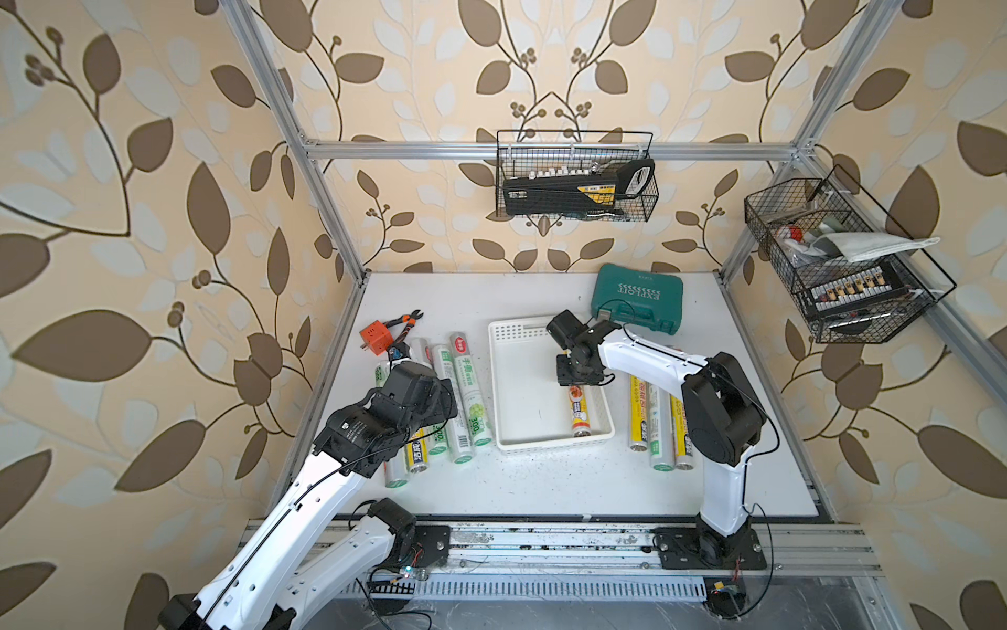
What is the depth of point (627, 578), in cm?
72.4
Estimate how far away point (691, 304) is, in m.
1.159
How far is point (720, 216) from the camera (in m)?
1.094
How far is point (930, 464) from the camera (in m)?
0.653
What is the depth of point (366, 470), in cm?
46.3
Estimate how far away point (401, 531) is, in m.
0.646
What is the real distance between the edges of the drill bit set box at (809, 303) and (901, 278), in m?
0.130
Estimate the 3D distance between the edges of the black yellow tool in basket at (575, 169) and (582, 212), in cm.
9.3
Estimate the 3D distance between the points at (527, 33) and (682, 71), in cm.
33.3
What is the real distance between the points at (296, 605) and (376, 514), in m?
0.187
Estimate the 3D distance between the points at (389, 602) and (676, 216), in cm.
112.4
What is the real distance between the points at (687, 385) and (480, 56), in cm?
74.9
